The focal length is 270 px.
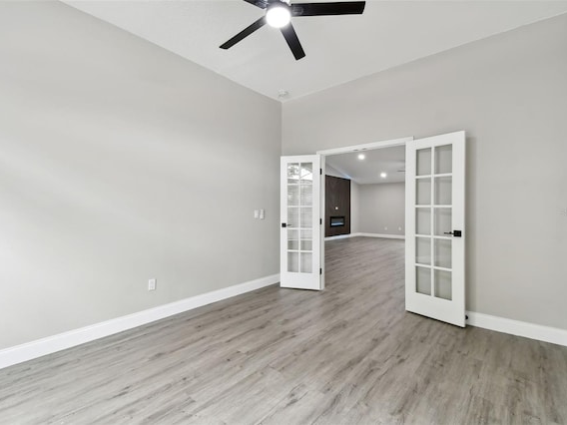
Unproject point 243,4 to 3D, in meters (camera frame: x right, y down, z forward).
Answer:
(-0.38, -1.94, 2.48)

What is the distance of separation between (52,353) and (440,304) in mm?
3925

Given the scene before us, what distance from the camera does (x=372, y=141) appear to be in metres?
3.80

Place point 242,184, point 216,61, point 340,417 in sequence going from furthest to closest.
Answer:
point 242,184 > point 216,61 > point 340,417

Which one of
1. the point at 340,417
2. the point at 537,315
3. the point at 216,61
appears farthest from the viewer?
the point at 216,61

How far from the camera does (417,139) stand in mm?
3407

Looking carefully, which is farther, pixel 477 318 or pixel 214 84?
pixel 214 84

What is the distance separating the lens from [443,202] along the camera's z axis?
10.4 feet

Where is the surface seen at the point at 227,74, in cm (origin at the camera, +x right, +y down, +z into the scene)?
(-80, -195, 375)

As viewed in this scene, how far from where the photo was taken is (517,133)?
280cm

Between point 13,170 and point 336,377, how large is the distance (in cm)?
311

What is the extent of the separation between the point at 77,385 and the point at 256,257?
8.71 feet

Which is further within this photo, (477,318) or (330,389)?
(477,318)

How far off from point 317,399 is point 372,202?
1134 cm

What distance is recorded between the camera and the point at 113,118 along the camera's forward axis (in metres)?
2.73

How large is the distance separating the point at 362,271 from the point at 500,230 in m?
2.86

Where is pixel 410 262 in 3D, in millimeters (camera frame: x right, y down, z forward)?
(1583, 631, 3382)

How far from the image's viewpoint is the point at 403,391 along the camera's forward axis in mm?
1896

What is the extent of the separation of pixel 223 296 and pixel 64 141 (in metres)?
2.57

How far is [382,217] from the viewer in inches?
473

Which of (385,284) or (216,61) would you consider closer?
(216,61)

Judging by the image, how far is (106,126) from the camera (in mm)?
2677

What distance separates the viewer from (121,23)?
8.92 ft
